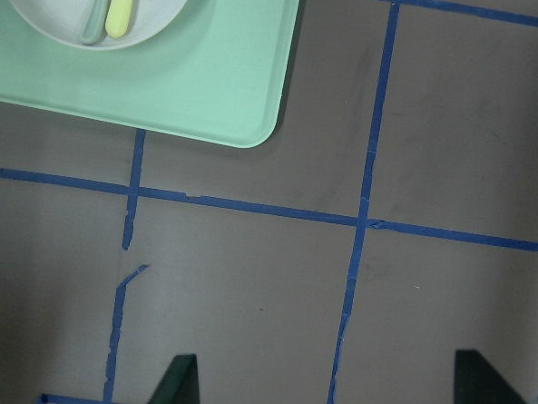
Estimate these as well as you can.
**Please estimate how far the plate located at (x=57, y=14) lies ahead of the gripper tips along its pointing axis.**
approximately 0.288 m

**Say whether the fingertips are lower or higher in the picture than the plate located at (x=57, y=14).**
lower

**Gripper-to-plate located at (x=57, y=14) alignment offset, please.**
0.253 m to the left, 0.229 m up

